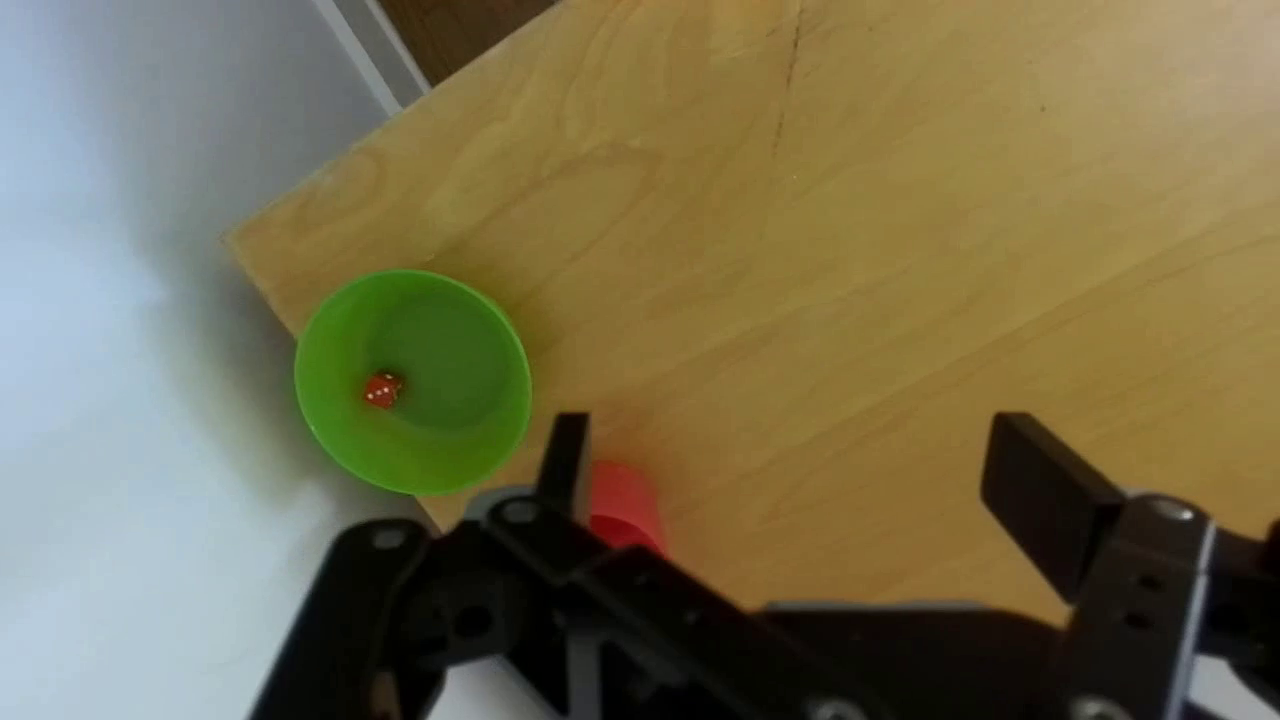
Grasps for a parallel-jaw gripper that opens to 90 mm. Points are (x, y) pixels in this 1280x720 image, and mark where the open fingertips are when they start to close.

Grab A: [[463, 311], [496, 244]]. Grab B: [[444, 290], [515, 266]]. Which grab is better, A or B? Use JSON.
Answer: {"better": "A", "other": "slips"}

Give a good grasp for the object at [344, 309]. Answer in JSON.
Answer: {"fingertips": [[332, 275], [394, 332]]}

